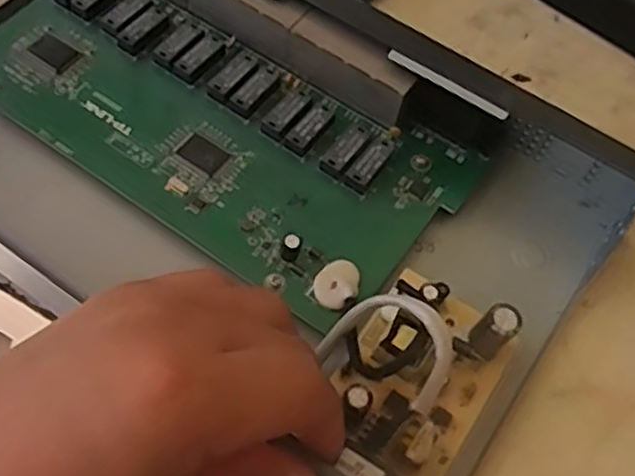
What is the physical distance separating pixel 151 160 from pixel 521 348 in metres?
0.169

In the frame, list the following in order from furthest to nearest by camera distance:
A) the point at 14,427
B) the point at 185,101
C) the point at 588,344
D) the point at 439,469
the point at 185,101, the point at 588,344, the point at 439,469, the point at 14,427

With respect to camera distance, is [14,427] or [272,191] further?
[272,191]

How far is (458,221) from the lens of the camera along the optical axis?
31.8 centimetres

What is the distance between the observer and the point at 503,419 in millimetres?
278

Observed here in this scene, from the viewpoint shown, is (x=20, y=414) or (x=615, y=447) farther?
(x=615, y=447)

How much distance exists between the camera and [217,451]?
0.180 metres

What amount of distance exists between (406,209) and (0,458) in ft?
0.621

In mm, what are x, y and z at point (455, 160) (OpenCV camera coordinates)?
(60, -34, 323)

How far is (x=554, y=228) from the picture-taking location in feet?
1.052

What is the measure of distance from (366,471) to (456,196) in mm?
131

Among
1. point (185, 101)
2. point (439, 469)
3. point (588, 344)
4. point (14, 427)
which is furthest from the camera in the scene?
point (185, 101)

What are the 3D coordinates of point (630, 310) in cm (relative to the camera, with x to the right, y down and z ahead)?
(12.6, 2.9, 30.1)

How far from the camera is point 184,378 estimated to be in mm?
173

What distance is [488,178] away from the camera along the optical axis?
1.081 ft

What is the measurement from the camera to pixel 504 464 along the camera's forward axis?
271mm

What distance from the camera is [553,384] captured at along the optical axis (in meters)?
0.285

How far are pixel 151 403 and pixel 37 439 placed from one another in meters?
0.028

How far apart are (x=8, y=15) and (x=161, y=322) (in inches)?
8.77

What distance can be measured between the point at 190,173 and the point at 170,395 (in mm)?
149

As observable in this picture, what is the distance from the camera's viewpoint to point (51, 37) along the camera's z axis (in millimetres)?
332

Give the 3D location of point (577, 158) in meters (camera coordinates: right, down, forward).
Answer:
(0.111, -0.034, 0.319)
